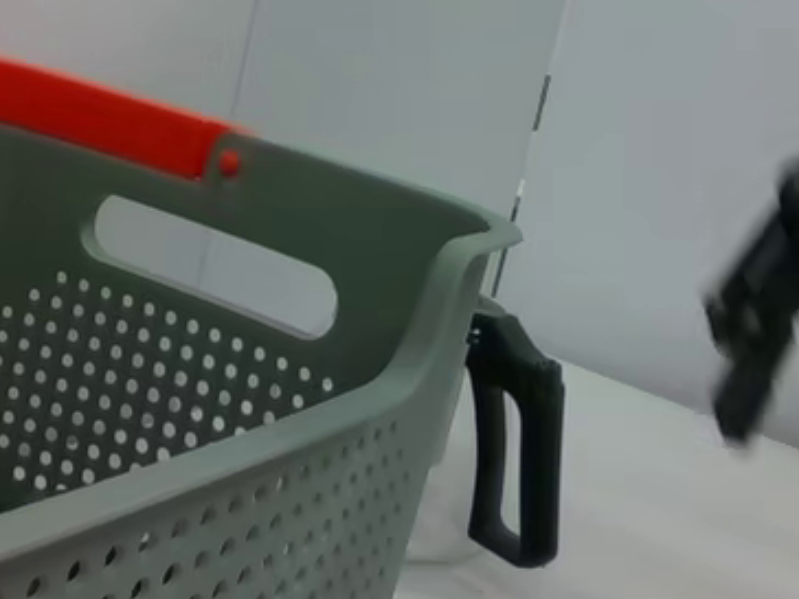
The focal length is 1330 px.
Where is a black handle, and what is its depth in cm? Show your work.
Location: (505, 363)
Edges: (515, 319), (515, 564)
Span in pixels = 564 - 319 = 245 px
Real span ~ 10.9 cm
Depth = focal length * real span / span in pixels = 1330 * 10.9 / 245 = 59.2 cm
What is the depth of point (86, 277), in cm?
50.5
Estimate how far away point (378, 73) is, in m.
0.82
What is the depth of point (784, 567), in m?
0.71
